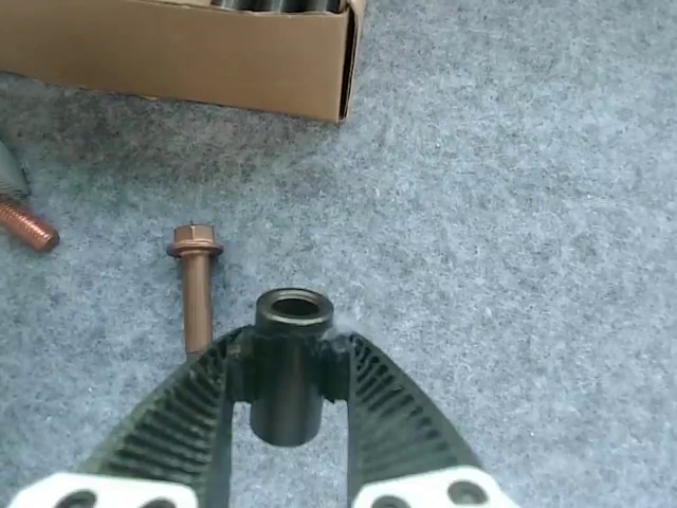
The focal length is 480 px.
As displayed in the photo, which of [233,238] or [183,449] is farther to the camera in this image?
[233,238]

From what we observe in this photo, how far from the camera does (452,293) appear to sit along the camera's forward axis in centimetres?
18.3

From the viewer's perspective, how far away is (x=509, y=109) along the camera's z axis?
0.672ft

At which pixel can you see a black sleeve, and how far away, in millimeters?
(287,406), 113 millimeters

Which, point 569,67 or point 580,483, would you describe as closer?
point 580,483

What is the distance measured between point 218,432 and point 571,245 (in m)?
0.157

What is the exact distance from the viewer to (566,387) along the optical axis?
0.575 ft

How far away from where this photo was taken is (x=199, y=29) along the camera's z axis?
15.4 cm

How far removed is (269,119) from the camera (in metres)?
0.201

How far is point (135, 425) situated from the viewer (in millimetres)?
87

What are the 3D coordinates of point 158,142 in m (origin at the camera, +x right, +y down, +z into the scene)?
(-0.071, -0.043, 0.197)

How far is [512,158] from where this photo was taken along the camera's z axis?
0.652 ft

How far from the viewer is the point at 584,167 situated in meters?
0.199

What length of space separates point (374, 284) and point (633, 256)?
0.335ft

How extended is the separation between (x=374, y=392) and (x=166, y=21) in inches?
5.10

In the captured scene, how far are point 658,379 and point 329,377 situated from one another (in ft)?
0.449

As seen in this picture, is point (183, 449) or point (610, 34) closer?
point (183, 449)

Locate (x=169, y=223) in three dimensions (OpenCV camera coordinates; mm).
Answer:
(-63, -9, 188)

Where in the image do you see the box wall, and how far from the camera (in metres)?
(181,64), 0.174 metres
